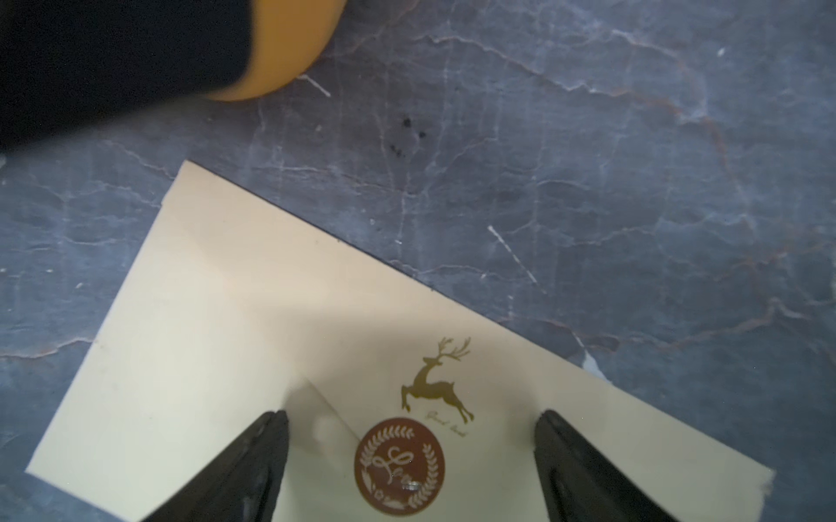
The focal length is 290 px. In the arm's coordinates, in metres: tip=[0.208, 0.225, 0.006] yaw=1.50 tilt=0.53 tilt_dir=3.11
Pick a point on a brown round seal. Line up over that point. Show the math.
Brown round seal: at (399, 459)
Going straight down, the gripper lands at: (412, 421)
Offset right in the image ≈ -0.004 m
Offset up in the image ≈ -0.011 m
Image right, in the arm's axes = (cos(yaw), sin(yaw)) = (cos(1.50), sin(1.50)) = (0.071, 0.997)
Image up, in the arm's axes = (-sin(yaw), cos(yaw)) = (-0.997, 0.071)
Move = offset right × image right + offset up × image up = -0.004 × (0.071, 0.997) + (-0.011) × (-0.997, 0.071) = (0.011, -0.005) m
Goal = tip + move = (0.208, 0.225) + (0.011, -0.005) = (0.219, 0.220) m
Distance to move = √(0.011² + (-0.005)²) = 0.012 m
Lined up before the move (within 0.02 m)? 0.012 < 0.02, so yes
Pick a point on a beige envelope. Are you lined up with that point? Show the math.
Beige envelope: at (257, 318)
Going straight down, the gripper lands at: (412, 421)
Offset right in the image ≈ -0.053 m
Offset up in the image ≈ 0.032 m
Image right, in the arm's axes = (cos(yaw), sin(yaw)) = (cos(1.50), sin(1.50)) = (0.071, 0.997)
Image up, in the arm's axes = (-sin(yaw), cos(yaw)) = (-0.997, 0.071)
Move = offset right × image right + offset up × image up = -0.053 × (0.071, 0.997) + 0.032 × (-0.997, 0.071) = (-0.036, -0.051) m
Goal = tip + move = (0.208, 0.225) + (-0.036, -0.051) = (0.172, 0.174) m
Distance to move = √((-0.036)² + (-0.051)²) = 0.062 m
Lined up (within 0.02 m)? 0.062 ≥ 0.02, so no
